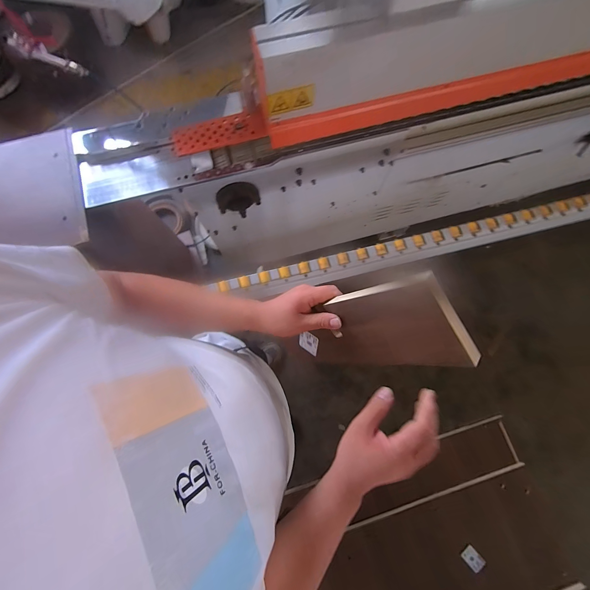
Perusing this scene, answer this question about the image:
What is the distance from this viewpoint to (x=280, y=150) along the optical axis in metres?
0.74

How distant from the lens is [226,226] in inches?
40.36

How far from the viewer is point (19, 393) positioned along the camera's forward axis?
17.5cm

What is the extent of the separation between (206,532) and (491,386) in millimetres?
1567

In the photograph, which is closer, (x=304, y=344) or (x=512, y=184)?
(x=304, y=344)

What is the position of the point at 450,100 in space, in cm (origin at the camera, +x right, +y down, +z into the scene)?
(40.5, -50.5, 72.9)

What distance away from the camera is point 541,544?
31.61 inches

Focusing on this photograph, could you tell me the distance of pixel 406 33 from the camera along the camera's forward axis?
0.54 m

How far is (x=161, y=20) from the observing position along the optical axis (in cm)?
191.0

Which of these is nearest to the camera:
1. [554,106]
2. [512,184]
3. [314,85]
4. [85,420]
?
[85,420]

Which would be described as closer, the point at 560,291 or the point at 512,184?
the point at 512,184

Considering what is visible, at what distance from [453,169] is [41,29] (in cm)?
256.8

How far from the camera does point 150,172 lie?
75.1 centimetres

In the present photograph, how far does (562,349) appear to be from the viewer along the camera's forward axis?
1.50 meters

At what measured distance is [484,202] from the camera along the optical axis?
55.73 inches

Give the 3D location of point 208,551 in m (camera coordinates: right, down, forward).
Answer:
(-0.064, 0.191, 0.208)

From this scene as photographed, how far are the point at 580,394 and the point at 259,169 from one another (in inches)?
75.64

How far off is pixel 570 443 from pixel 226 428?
1.74 meters

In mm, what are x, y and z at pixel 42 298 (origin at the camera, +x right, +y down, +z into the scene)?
(-216, 3, 239)

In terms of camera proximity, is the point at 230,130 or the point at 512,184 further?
the point at 512,184

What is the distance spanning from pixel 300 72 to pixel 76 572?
0.73 meters

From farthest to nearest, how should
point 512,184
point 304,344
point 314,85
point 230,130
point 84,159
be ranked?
point 512,184, point 84,159, point 230,130, point 314,85, point 304,344

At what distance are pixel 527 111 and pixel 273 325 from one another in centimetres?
105.6
